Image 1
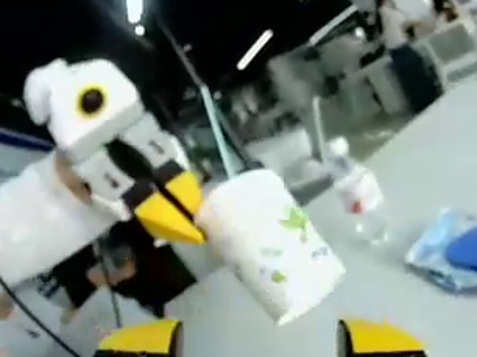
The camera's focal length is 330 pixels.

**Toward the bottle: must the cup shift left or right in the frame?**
right

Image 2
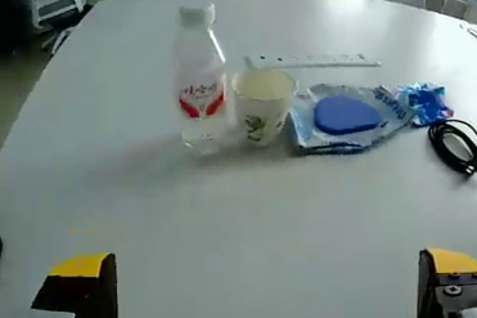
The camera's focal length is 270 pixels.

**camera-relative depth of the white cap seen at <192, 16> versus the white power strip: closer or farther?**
closer

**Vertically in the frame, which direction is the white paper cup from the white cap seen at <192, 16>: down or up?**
down

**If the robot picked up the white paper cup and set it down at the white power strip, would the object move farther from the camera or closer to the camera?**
farther

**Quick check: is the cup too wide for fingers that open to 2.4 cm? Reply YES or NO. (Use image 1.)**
YES

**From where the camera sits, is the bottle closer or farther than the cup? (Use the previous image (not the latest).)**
farther

